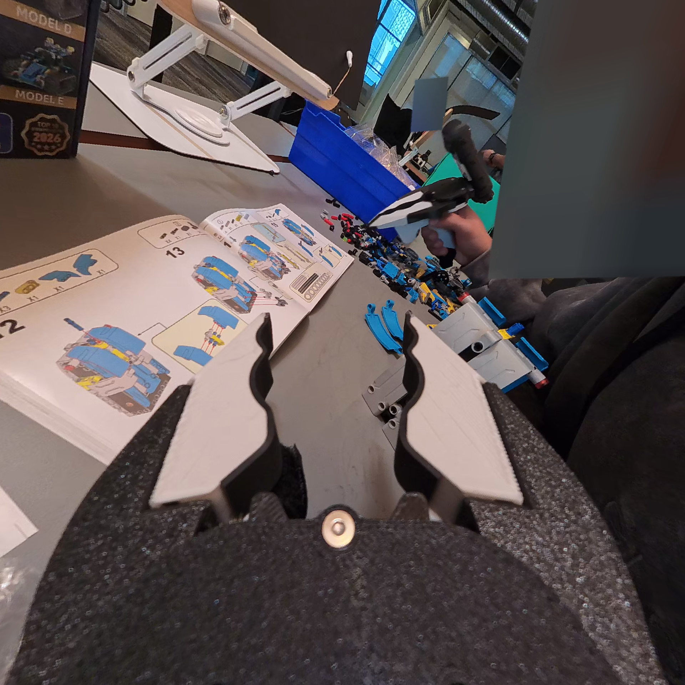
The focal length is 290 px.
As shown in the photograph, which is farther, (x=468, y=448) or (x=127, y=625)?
(x=468, y=448)

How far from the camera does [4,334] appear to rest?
0.129m

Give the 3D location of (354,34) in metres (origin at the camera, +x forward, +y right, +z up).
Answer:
(0.431, 0.018, 0.462)

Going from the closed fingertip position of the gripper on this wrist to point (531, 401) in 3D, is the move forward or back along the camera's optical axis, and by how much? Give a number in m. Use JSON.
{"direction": "forward", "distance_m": 0.274}

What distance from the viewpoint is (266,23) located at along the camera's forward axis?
0.996ft

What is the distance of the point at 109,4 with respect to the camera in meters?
2.737

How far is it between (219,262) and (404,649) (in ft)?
0.756

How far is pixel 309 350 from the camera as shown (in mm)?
245

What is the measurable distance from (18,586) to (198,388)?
0.087 m

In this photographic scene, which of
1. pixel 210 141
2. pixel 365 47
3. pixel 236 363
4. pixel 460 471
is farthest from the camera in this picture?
pixel 365 47

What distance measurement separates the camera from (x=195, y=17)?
252mm

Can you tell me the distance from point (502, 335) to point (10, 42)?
0.329 m

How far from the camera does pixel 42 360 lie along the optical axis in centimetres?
13.1

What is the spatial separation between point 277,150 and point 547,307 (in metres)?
0.581

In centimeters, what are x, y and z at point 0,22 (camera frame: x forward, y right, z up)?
(14.9, -17.8, 16.6)

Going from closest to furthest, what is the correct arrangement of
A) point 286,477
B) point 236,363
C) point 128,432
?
point 236,363 → point 128,432 → point 286,477

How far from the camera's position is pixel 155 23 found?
168.5 centimetres

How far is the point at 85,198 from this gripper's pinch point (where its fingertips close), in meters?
0.218

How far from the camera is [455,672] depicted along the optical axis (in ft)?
0.123

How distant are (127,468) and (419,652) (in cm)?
6.6

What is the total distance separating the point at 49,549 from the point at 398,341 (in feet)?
1.005

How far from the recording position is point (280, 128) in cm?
71.4

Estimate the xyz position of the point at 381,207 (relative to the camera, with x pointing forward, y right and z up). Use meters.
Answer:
(0.564, 0.077, 0.264)

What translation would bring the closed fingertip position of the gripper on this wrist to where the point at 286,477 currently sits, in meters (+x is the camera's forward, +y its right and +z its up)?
(0.010, -0.032, -0.091)

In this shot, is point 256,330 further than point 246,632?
Yes

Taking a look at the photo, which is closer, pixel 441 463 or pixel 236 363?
pixel 441 463

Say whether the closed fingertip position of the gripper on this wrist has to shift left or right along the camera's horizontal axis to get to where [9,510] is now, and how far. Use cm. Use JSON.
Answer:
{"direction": "left", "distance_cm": 11.6}
